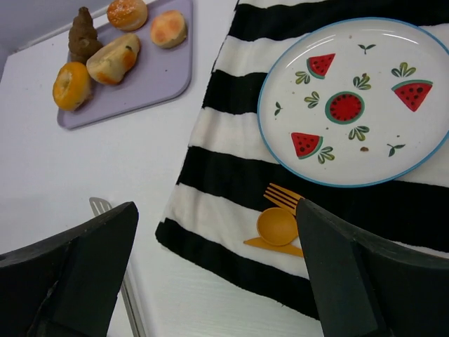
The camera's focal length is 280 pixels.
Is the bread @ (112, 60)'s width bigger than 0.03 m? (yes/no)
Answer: yes
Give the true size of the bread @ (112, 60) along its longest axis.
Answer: 0.105 m
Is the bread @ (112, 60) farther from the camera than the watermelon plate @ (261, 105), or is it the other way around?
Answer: the bread
